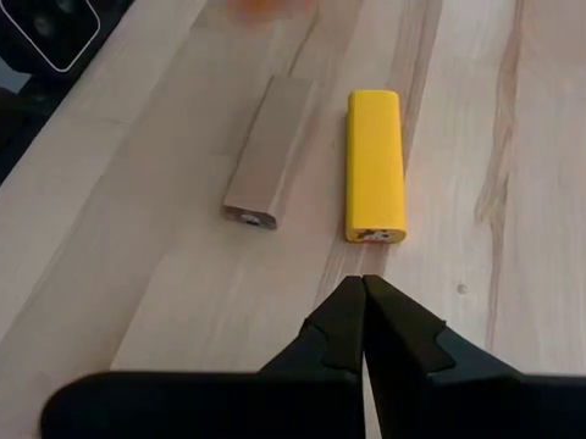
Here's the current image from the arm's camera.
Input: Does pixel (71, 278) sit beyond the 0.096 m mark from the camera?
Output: Yep
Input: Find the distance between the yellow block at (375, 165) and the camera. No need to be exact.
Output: 0.17 m
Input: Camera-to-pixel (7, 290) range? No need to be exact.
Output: 0.17 m
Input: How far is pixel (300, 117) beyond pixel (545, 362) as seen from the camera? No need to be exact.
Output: 0.06 m
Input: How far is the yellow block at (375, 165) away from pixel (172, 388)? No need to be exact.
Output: 0.15 m
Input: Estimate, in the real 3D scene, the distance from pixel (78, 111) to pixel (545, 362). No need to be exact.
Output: 0.25 m
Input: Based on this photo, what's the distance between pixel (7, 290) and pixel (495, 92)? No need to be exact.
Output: 0.25 m
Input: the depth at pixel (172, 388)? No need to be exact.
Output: 0.04 m
